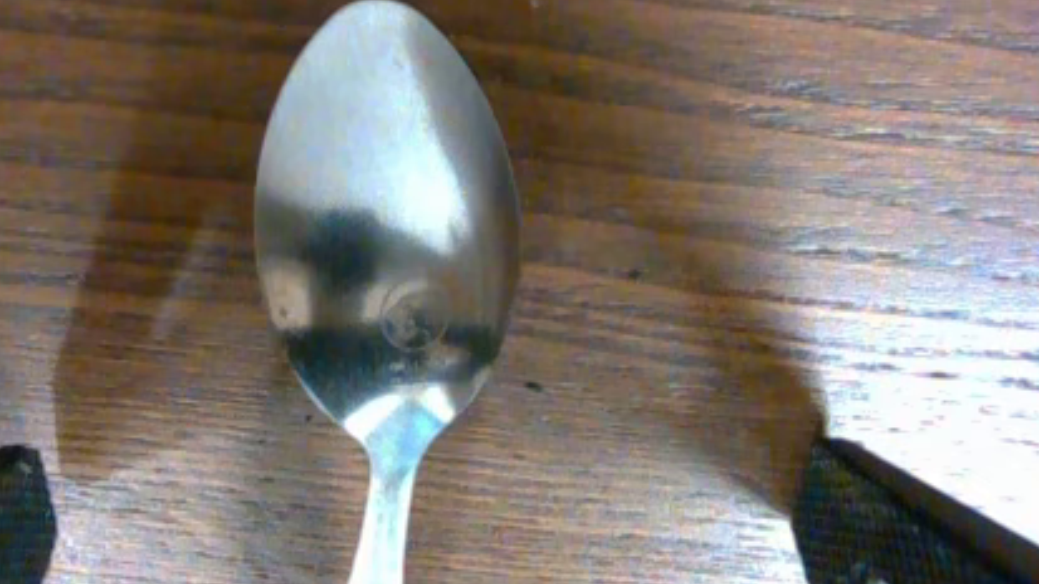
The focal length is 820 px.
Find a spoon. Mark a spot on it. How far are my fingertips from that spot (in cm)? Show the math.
Where the fingertips would meet: at (422, 487), depth ~ 9.5 cm
Spoon: at (386, 187), depth ~ 7.6 cm
Ahead = object depth - fingertip depth = 7.6 - 9.5 = -1.9 cm
Right of the fingertips ~ -0.3 cm
Down from the fingertips ~ -3.5 cm
Distance = sqrt(ahead**2 + right**2 + down**2) = sqrt((-1.9)**2 + (-0.3)**2 + (-3.5)**2) = 4.0 cm
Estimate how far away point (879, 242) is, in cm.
8.7
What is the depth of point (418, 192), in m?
0.077
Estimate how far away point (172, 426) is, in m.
0.099
